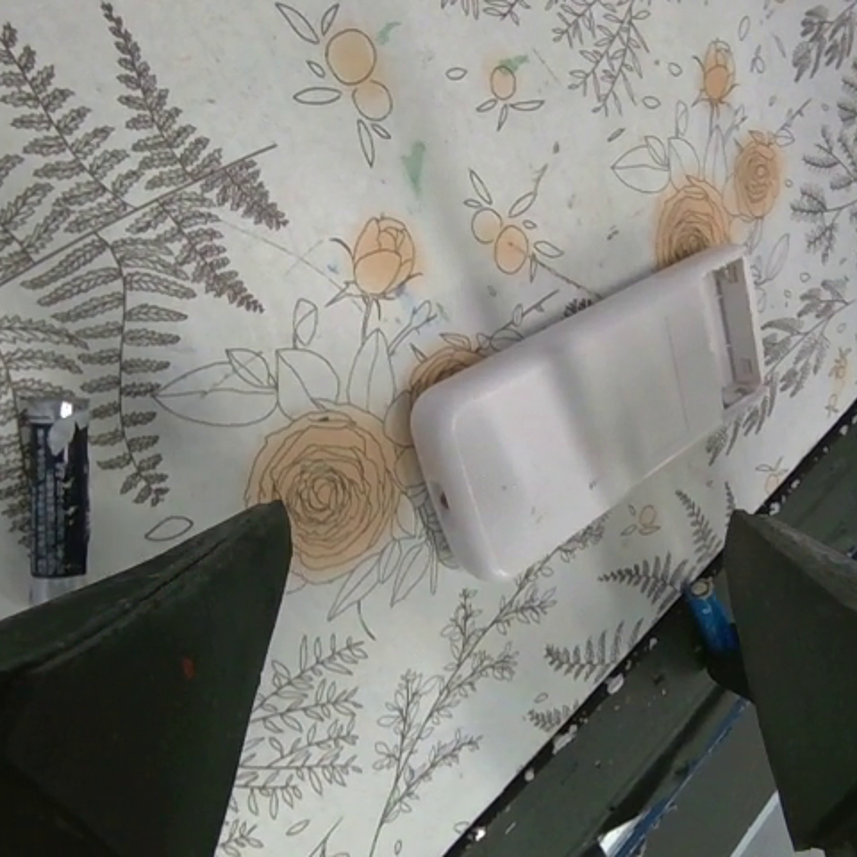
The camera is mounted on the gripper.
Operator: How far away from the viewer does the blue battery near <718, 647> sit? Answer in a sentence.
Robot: It's 11.0 inches away.
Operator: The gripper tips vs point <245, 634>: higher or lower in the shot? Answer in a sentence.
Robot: The gripper tips are higher in the shot.
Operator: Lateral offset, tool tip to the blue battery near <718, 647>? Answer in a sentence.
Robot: I'd say 2.9 inches to the right.
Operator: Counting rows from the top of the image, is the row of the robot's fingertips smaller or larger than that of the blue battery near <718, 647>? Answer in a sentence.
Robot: The row number is smaller for the robot's fingertips.
